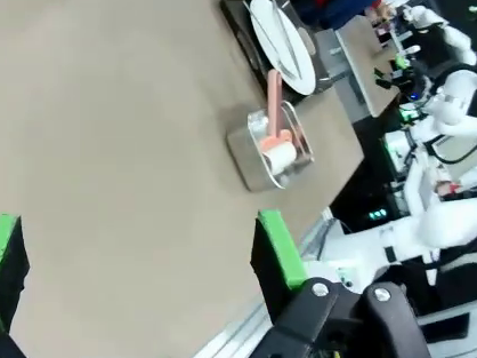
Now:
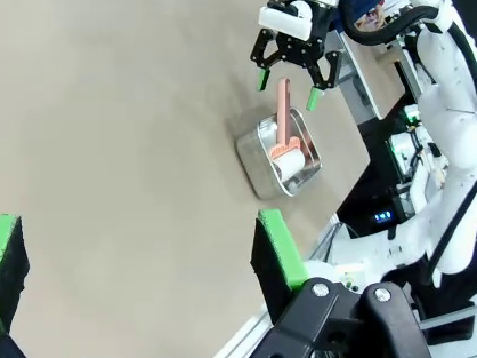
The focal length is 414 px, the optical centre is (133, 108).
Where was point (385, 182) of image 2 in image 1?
[379, 180]
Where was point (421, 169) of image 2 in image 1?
[416, 167]
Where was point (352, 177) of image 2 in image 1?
[344, 173]
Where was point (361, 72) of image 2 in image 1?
[356, 70]
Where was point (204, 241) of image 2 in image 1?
[195, 233]
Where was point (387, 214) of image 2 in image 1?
[382, 212]
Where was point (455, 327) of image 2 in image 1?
[451, 325]
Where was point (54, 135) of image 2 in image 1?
[46, 125]
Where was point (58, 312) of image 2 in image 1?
[49, 299]
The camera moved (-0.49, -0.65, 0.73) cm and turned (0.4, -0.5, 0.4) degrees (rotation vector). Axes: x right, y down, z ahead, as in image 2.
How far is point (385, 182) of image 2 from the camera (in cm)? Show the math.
Same point in image 1: (379, 180)
Lens distortion: too large to triangulate
Estimated depth ~ 180.1 cm
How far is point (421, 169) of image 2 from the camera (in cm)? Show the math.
Same point in image 1: (416, 167)
Lens distortion: too large to triangulate
Estimated depth ~ 196.7 cm
